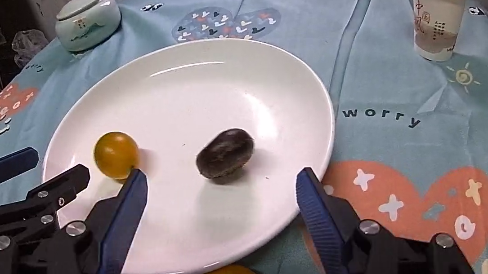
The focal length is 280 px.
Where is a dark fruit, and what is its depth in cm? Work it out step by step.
Position in the image: (228, 152)
Endpoints: (202, 175), (248, 134)
Size in pixels = √((248 − 202)² + (175 − 134)²) = 62 px
True size ≈ 4.3 cm
Depth = focal length × true size ÷ size in pixels = 280 × 4.3 ÷ 62 = 19.4 cm
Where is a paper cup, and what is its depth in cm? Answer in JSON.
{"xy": [440, 0], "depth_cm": 20.2}
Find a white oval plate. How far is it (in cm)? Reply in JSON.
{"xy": [178, 95], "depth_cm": 29.3}
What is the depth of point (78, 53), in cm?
48.5
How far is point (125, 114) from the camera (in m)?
0.288
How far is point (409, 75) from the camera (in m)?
0.242
